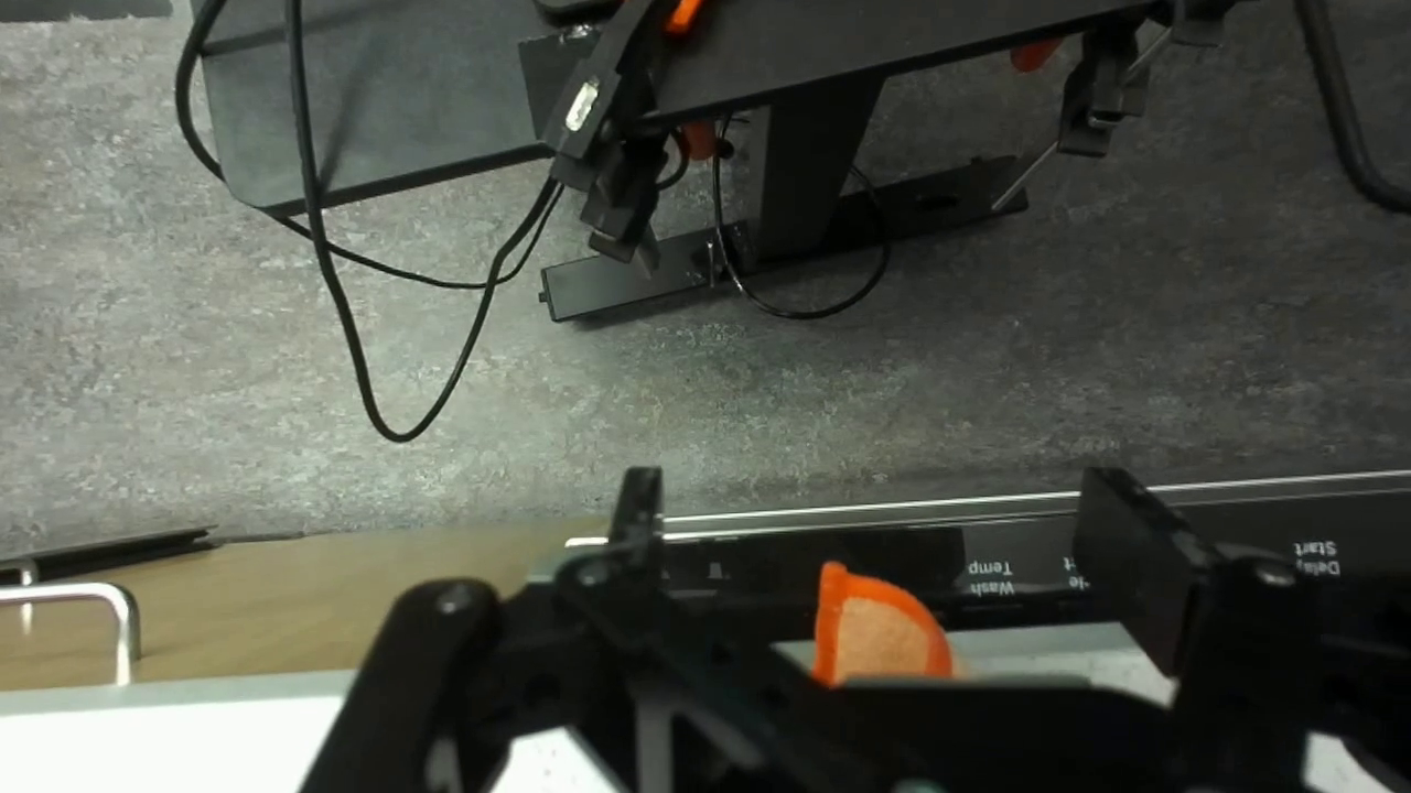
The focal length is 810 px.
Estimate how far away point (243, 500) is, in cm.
113.6
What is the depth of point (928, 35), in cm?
33.4
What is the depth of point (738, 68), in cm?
33.5
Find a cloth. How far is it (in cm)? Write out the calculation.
Position in the image: (882, 638)
Edges: (815, 624), (938, 624)
Span in the image = 938 - 815 = 123 px
Real span ≈ 2.8 cm
Depth = focal length · real span / span in the image = 810 · 2.8 / 123 = 18.4 cm
